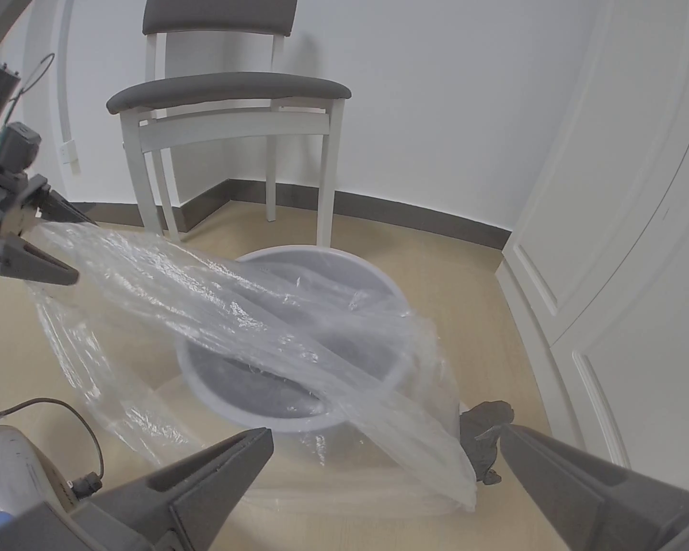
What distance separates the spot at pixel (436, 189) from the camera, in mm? 845 mm
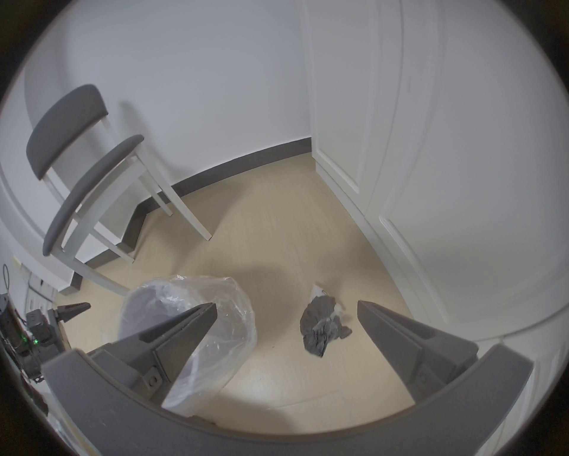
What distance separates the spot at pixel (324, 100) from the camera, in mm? 382 mm
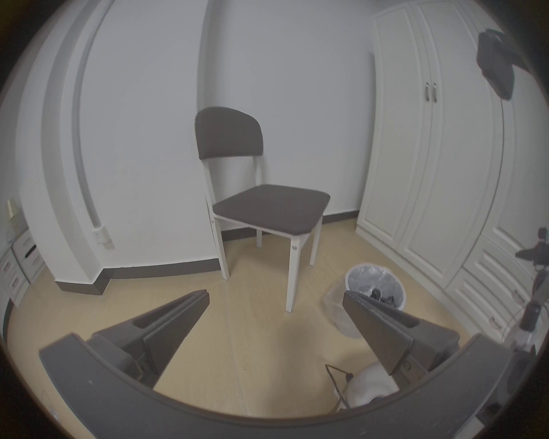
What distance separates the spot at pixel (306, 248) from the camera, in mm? 993 mm
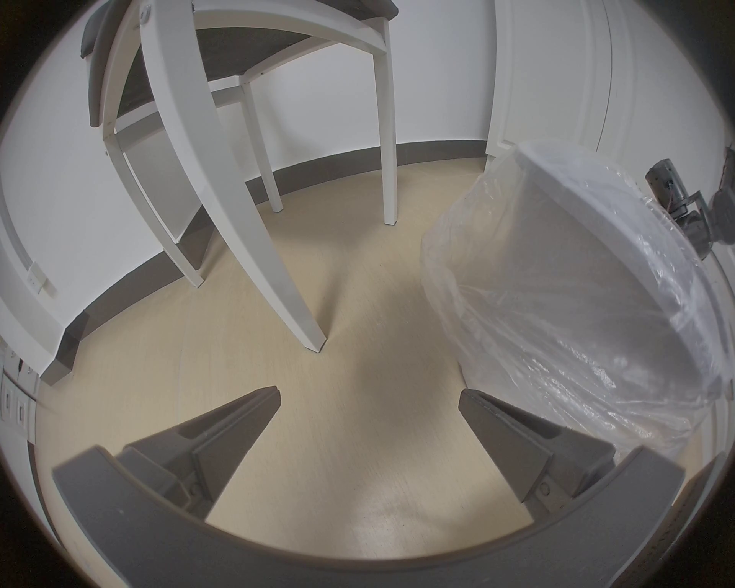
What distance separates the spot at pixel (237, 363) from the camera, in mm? 270 mm
